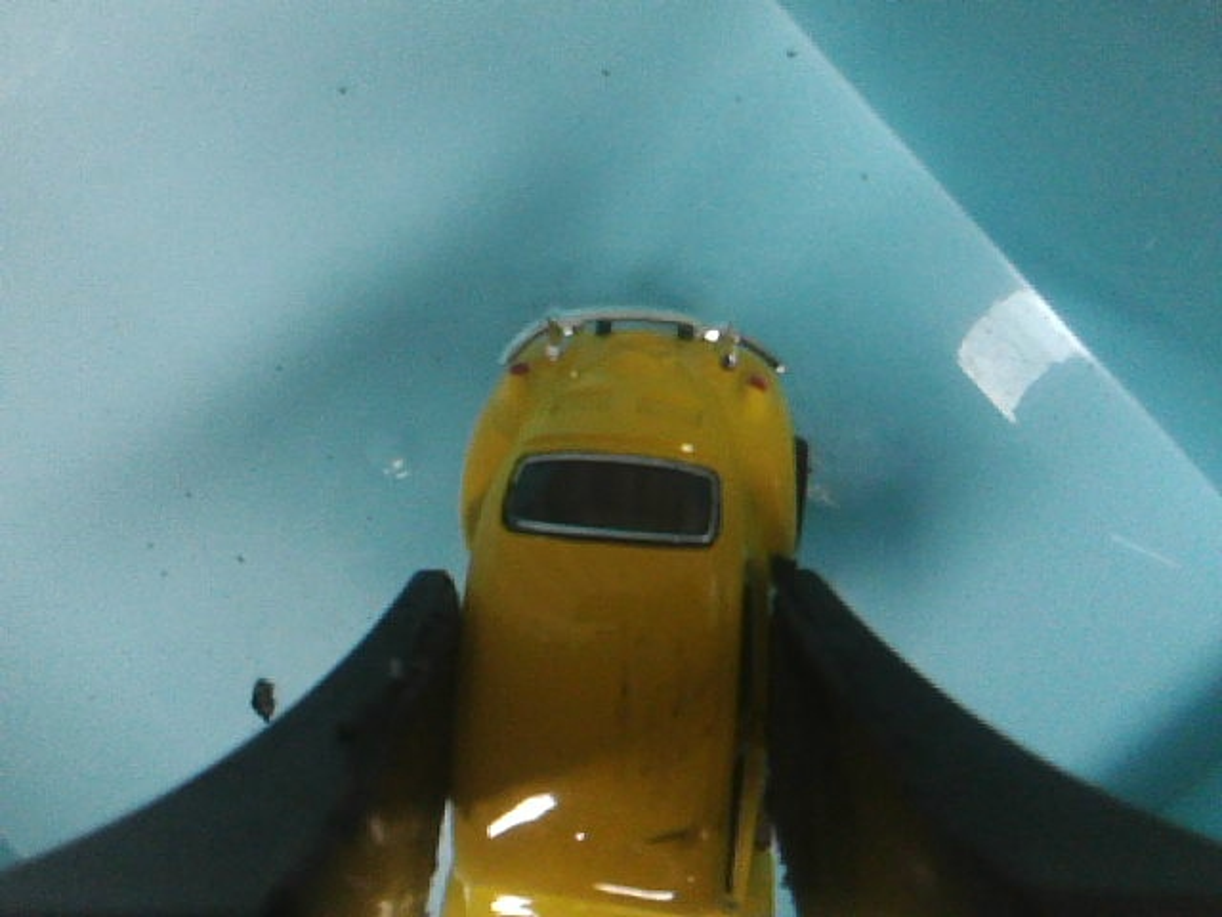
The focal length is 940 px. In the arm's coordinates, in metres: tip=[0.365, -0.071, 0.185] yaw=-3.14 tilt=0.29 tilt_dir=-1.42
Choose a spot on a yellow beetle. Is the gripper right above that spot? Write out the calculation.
Yellow beetle: pixel (634, 476)
Spot straight below the gripper: (608, 687)
Error right in the picture ≈ 0.002 m
Error up in the picture ≈ 0.027 m
Picture right, in the arm's axes = (cos(yaw), sin(yaw)) = (cos(-3.14), sin(-3.14)) = (-1.000, -0.002)
Picture up, in the arm's axes = (-sin(yaw), cos(yaw)) = (0.002, -1.000)
Move = error right · picture right + error up · picture up = 0.002 · (-1.000, -0.002) + 0.027 · (0.002, -1.000) = (-0.002, -0.027) m
Target = tip + move = (0.365, -0.071) + (-0.002, -0.027) = (0.363, -0.098) m
Distance to move = √((-0.002)² + (-0.027)²) = 0.027 m
Lined up (within 0.02 m)? 0.027 ≥ 0.02, so no
